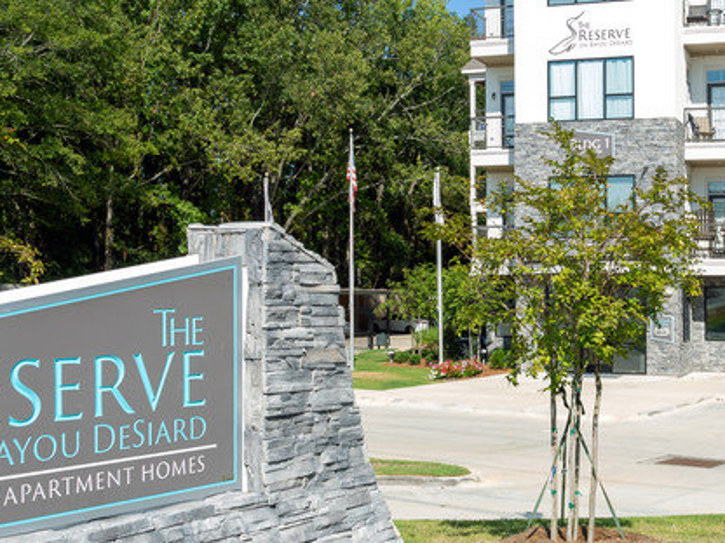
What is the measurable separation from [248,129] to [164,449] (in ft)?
132

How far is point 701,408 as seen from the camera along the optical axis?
2748cm

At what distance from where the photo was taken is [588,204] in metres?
11.0

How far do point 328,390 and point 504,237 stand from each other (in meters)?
3.64

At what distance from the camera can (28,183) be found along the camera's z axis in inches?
1681

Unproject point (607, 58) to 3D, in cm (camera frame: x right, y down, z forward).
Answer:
(735, -643, 3411)

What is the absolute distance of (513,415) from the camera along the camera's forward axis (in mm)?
26277

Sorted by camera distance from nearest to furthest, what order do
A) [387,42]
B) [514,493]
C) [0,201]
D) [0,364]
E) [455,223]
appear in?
[0,364], [455,223], [514,493], [0,201], [387,42]

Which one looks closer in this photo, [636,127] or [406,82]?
[636,127]

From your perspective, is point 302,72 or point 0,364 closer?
point 0,364

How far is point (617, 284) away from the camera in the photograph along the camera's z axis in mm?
11100

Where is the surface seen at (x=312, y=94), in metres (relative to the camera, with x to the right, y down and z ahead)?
(-1.94, -7.22, 47.86)

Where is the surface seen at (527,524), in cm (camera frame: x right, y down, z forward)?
(187, 285, 1320)

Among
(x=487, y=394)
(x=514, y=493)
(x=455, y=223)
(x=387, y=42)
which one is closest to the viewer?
(x=455, y=223)

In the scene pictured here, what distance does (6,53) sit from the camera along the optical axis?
37337 mm

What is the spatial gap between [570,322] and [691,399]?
62.1ft

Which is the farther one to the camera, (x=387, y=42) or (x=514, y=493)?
(x=387, y=42)

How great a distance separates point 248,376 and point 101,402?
122 centimetres

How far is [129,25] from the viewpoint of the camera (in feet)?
150

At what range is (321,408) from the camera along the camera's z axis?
8.77m

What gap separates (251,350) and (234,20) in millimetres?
43015

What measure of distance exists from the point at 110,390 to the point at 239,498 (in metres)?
1.26

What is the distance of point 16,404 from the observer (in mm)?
7071
